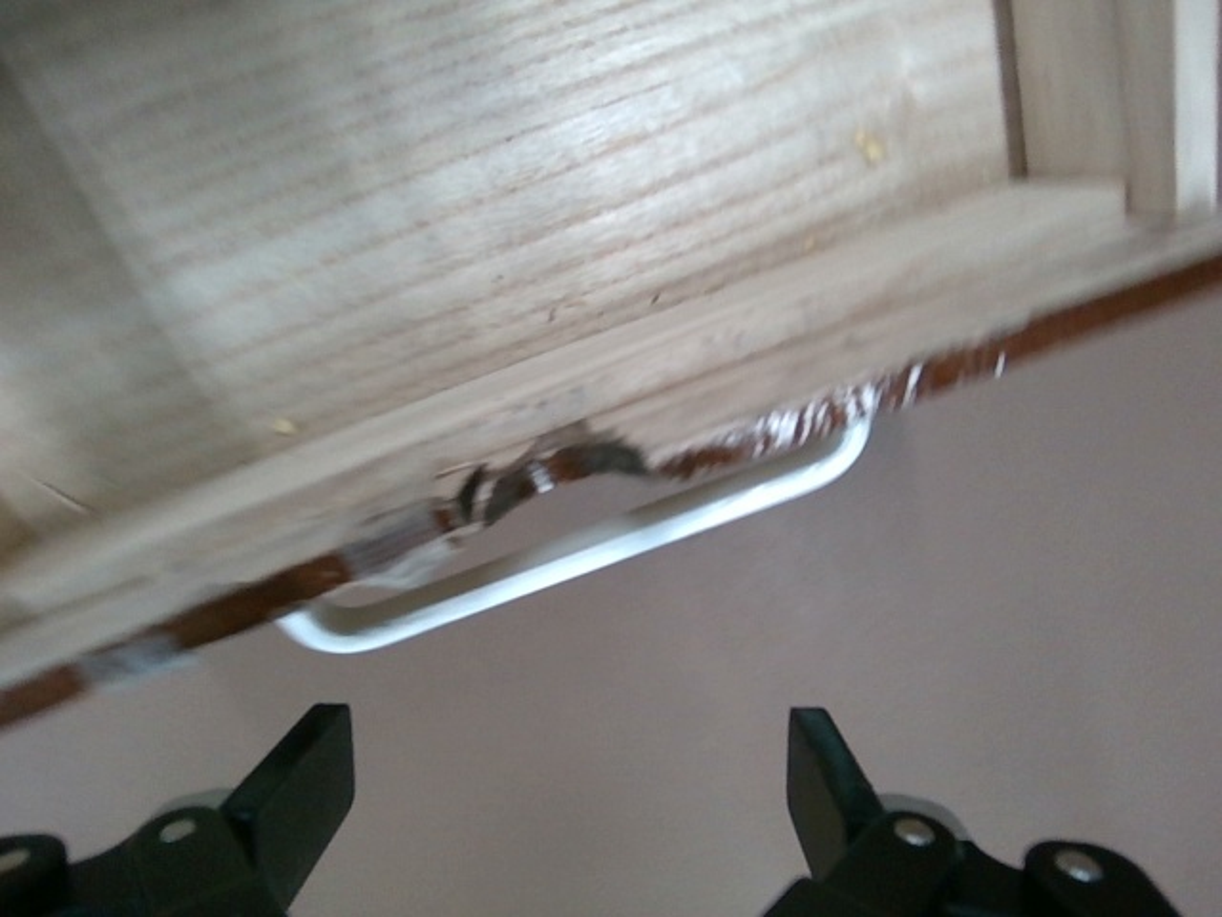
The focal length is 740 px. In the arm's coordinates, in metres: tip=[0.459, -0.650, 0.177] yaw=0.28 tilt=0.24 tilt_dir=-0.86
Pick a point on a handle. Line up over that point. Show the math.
Handle: pixel (590, 556)
Spot straight below the gripper: (551, 480)
Offset right in the picture: about 0.009 m
Offset up in the picture: about 0.014 m, ignoring height (the point only appears below the landing spot because of the viewpoint)
Picture right, in the arm's axes = (cos(yaw), sin(yaw)) = (cos(0.28), sin(0.28)) = (0.961, 0.276)
Picture up, in the arm's axes = (-sin(yaw), cos(yaw)) = (-0.276, 0.961)
Move = offset right * picture right + offset up * picture up = 0.009 * (0.961, 0.276) + 0.014 * (-0.276, 0.961) = (0.005, 0.016) m
Goal = tip + move = (0.459, -0.650) + (0.005, 0.016) = (0.464, -0.634) m
Length of the move = sqrt(0.005^2 + 0.016^2) = 0.017 m
Lined up to begin with (within 0.02 m)? 0.017 < 0.02, so yes
